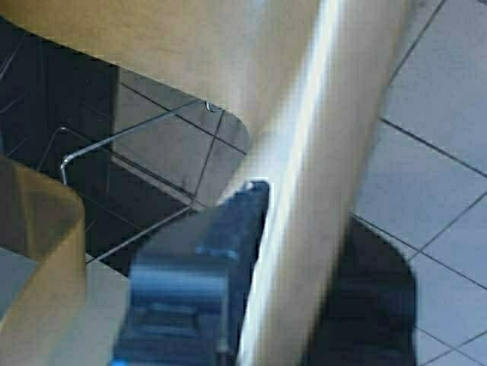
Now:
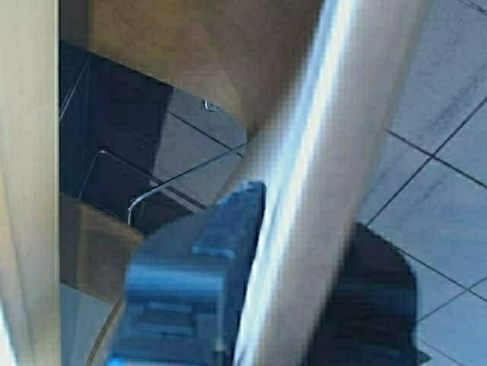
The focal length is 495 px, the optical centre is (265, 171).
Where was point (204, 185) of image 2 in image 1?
[163, 157]
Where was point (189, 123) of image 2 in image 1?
[141, 92]
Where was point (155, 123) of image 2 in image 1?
[109, 95]
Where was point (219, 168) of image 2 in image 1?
[175, 138]
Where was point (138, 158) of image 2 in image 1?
[97, 133]
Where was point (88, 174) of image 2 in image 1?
[54, 154]
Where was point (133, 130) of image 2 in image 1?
[89, 104]
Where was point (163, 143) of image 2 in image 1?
[119, 116]
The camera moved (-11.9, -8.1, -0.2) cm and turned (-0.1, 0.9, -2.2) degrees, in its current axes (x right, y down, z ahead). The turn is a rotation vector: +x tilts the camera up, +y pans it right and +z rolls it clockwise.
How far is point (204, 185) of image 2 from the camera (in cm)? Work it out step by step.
Same point in image 1: (163, 157)
Lens distortion: small
Corrected for the turn = (163, 157) rotated by (0.1, -0.9, 2.2) degrees = (155, 152)
Shift in x = 155 - 204 = -49 px
Pixels from centre = 155 - 265 = -110 px
Depth = (focal length × move right - pixels from centre × move ahead) / shift = (495 × (-11.9) - (-110) × (-0.2)) / (-49) = (-5890.5 - 22) / (-49) = -5912.5 / (-49) = 120.7 cm
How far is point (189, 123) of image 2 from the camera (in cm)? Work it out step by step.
Same point in image 1: (141, 92)
Lens distortion: small
Corrected for the turn = (141, 92) rotated by (0.1, -0.9, 2.2) degrees = (136, 86)
Shift in x = 136 - 189 = -53 px
Pixels from centre = 136 - 265 = -129 px
Depth = (focal length × move right - pixels from centre × move ahead) / shift = (495 × (-11.9) - (-129) × (-0.2)) / (-53) = (-5890.5 - 25.8) / (-53) = -5916.3 / (-53) = 111.6 cm
